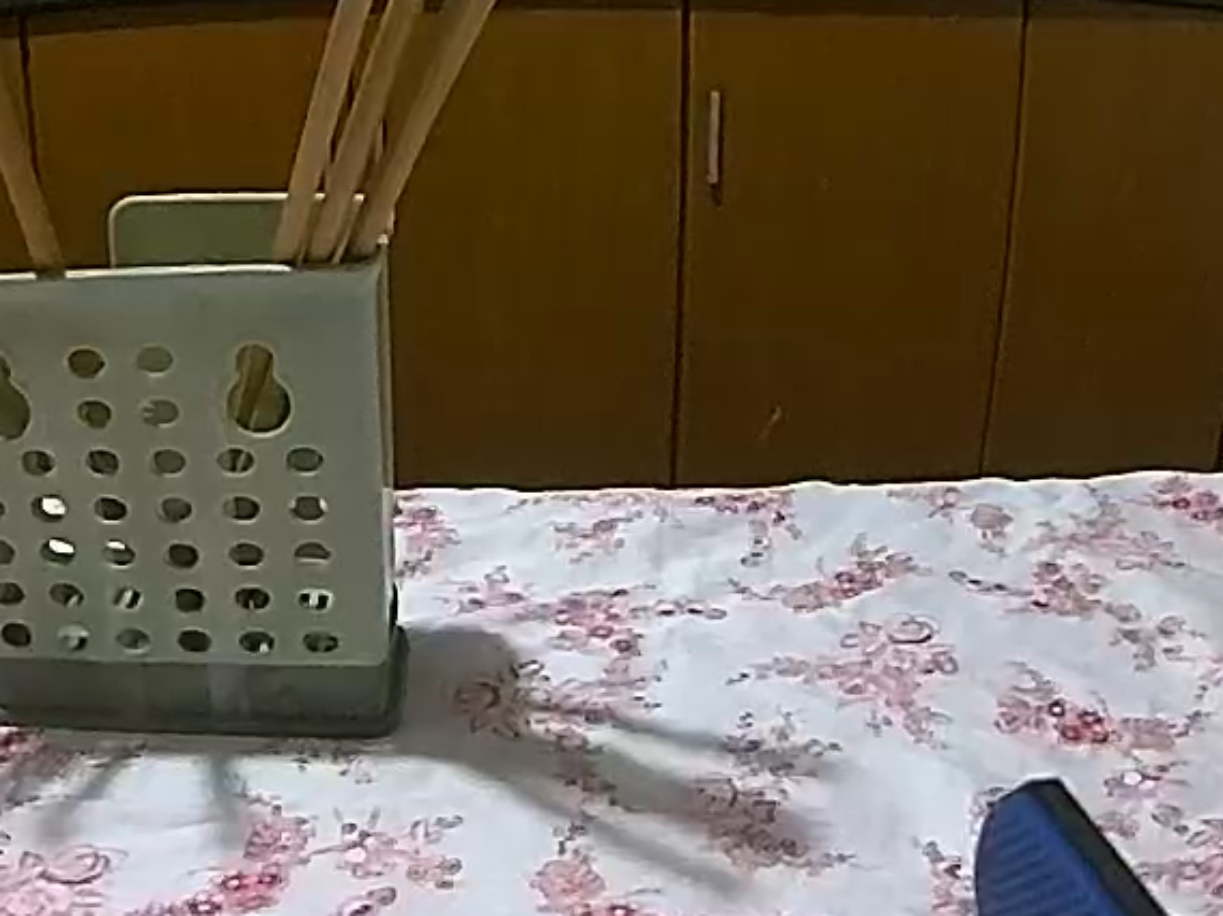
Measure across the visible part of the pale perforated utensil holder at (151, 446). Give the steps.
Actual size ~ 15.6 cm
Edge pixels: (129, 201), (156, 729)
Size in pixels = sqrt((156 - 129)**2 + (729 - 201)**2) = 529 px
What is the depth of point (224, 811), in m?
0.35
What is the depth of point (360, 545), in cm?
35.4
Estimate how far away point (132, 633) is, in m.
0.37
